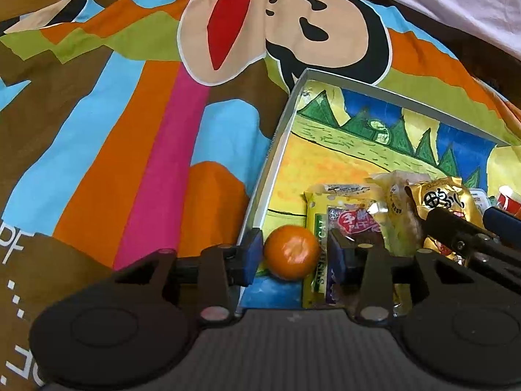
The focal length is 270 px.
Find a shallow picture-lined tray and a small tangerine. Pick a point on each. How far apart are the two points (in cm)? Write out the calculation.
Shallow picture-lined tray: at (279, 149), depth ~ 21.8 cm
Small tangerine: at (292, 257), depth ~ 14.1 cm
Offset in the image plane ~ 6.4 cm
Depth offset = 21.8 - 14.1 = 7.7 cm
Distance = sqrt(offset in the image plane**2 + depth offset**2) = sqrt(6.4**2 + 7.7**2) = 10.0 cm
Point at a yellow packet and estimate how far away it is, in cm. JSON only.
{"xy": [330, 219], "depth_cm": 18.4}
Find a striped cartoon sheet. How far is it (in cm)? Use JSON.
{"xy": [110, 134], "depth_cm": 17.1}
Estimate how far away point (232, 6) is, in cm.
29.8
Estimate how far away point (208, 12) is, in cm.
28.5
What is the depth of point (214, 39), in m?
0.261
